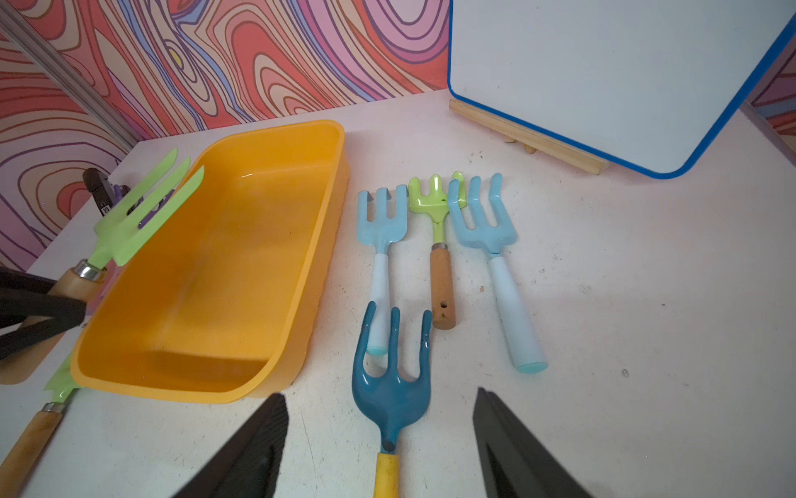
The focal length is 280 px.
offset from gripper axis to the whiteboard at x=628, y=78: Right: 21.4 cm, up: 10.3 cm.
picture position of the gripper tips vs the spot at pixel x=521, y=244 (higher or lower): Lower.
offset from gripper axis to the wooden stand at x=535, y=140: Right: 18.1 cm, up: 4.5 cm.
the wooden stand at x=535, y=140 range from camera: 34.0 cm.
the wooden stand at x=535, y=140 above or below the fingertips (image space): Above.
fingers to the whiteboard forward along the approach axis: 22.3 cm.
